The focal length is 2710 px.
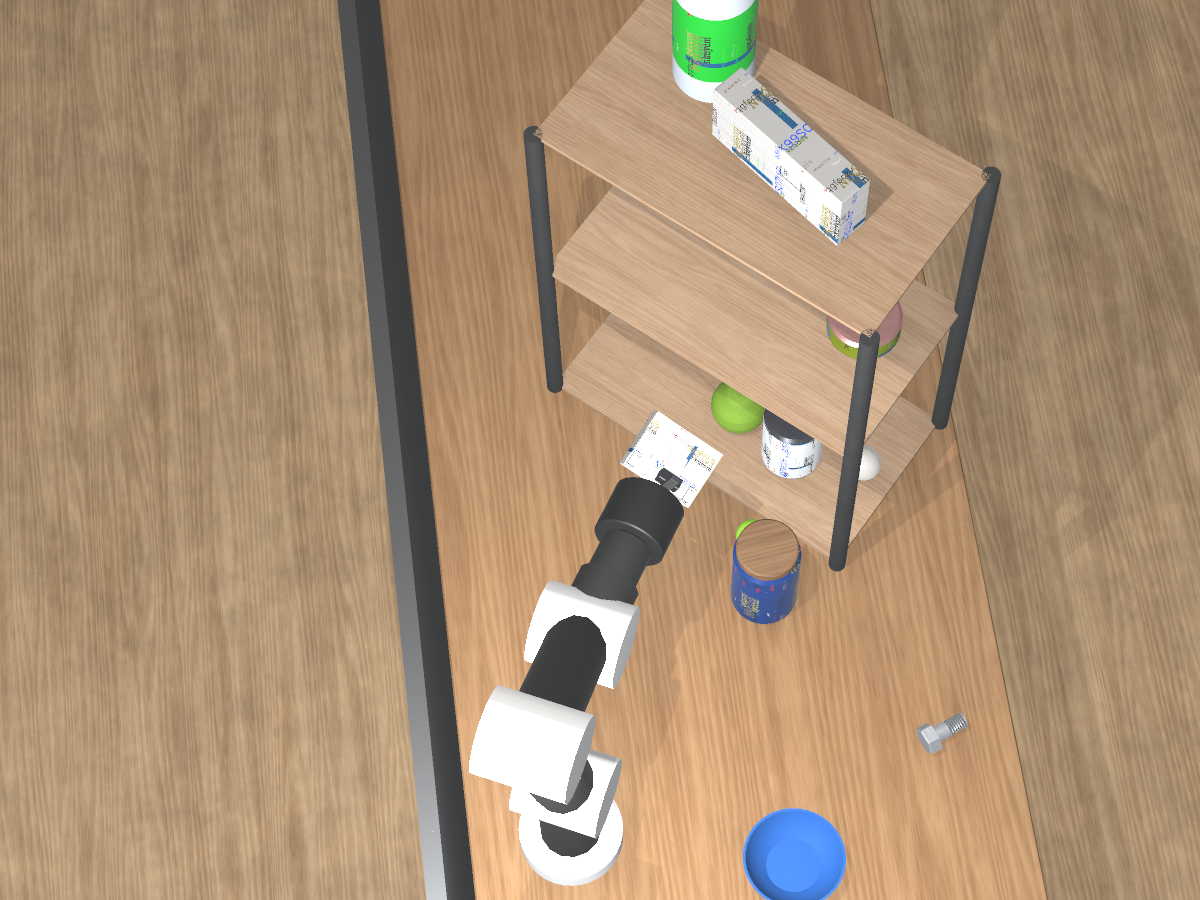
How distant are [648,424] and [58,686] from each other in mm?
1360

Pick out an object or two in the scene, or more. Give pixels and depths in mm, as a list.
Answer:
- jar [765, 571]: 3135 mm
- bolt [940, 732]: 3179 mm

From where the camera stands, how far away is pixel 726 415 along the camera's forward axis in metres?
3.321

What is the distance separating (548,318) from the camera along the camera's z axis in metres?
3.220

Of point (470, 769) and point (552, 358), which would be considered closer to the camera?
point (470, 769)

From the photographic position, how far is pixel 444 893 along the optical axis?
269.3 cm

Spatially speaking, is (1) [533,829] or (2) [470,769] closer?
(2) [470,769]

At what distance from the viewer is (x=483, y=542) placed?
10.895 ft

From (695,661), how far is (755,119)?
2.519 feet

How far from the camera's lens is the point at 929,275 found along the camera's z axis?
13.975ft

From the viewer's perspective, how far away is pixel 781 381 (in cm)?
306.5

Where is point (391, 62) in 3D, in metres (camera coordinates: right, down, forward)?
(-0.278, -0.516, 3.614)

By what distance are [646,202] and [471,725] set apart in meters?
0.736

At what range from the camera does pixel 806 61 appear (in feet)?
11.809

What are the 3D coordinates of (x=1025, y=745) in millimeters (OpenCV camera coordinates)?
(617, 428, 3934)

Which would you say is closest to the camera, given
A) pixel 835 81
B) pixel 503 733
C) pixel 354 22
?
pixel 503 733

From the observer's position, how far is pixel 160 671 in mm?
4013

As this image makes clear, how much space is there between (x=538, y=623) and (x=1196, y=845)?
1.400 meters
